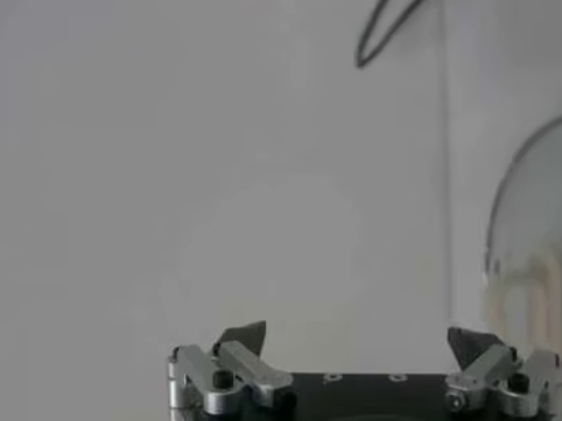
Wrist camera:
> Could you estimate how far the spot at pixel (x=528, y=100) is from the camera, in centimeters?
32.4
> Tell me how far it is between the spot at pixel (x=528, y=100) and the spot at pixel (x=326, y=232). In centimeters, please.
25.8
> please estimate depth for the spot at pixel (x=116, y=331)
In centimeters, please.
53.2
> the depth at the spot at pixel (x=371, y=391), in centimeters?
15.2
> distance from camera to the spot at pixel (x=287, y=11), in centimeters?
48.6
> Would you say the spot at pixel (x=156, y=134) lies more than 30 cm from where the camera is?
Yes.
